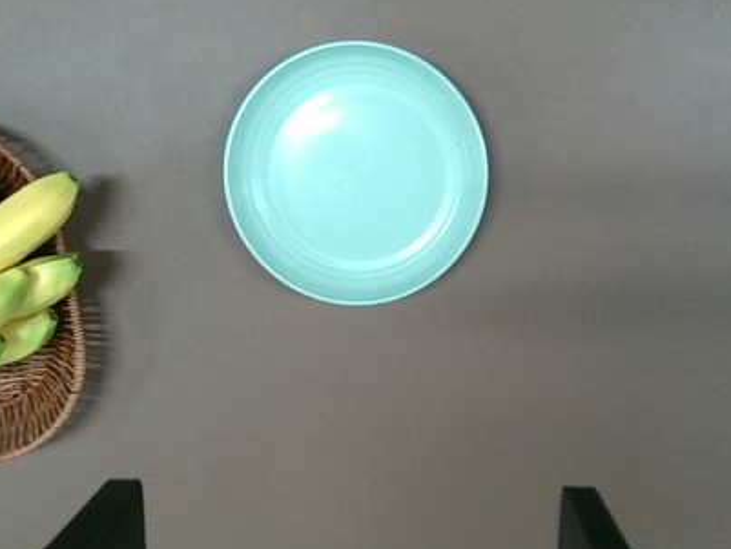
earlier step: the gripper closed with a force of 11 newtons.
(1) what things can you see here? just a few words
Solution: a plate, bananas, a wicker basket, gripper tips
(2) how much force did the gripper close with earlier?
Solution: it closed with a force of 11 newtons.
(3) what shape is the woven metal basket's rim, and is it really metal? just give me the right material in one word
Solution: wicker
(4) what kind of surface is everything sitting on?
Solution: it's all on a plain, smooth grey surface.
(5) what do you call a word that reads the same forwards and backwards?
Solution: it's called a palindrome.
(6) What's the 3D distance pixel (164, 396) to the plate at (356, 172) (meters)? Number only.
Solution: 0.250
(7) Pixel (708, 179) is how far from the camera (meters)? Number only.
Solution: 0.544
(8) Is pixel (569, 506) or pixel (571, 431) the nearer one?
Solution: pixel (569, 506)
(9) Which of these is closer to the viewer: pixel (483, 145) or pixel (164, 396)?
Solution: pixel (483, 145)
